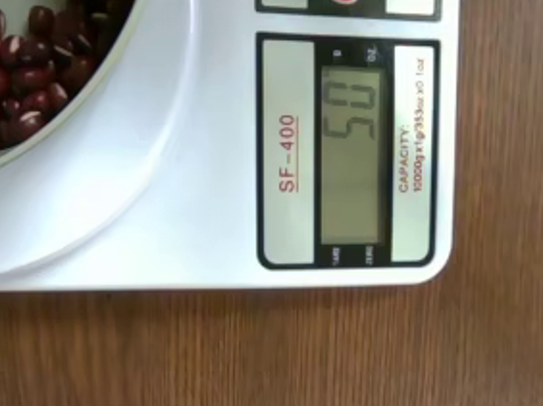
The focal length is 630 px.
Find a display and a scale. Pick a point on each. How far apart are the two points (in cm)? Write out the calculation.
Display: pixel (355, 145), depth: about 18.9 cm
Scale: pixel (243, 170), depth: about 18.3 cm
Offset across the image: about 3.4 cm
Depth offset = 18.9 - 18.3 = 0.6 cm
Straight-line distance = sqrt(offset across the image^2 + depth offset^2) = sqrt(3.4^2 + 0.6^2) = 3.5 cm
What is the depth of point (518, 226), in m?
0.214
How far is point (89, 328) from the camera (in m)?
0.210
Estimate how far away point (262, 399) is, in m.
0.216
